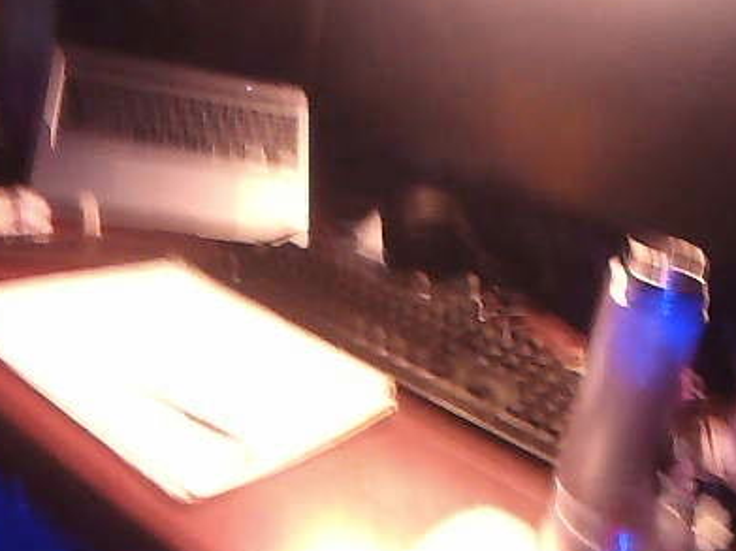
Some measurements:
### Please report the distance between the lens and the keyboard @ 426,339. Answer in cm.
Roughly 79.9 cm.

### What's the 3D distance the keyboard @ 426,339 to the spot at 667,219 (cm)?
Somewhere around 29.4 cm.

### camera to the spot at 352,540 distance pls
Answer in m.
Approximately 0.548 m.

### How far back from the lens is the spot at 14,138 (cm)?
I'd say 108.5 cm.

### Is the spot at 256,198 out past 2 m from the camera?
No.

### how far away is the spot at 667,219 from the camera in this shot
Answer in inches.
The spot at 667,219 sits about 34.4 in away.

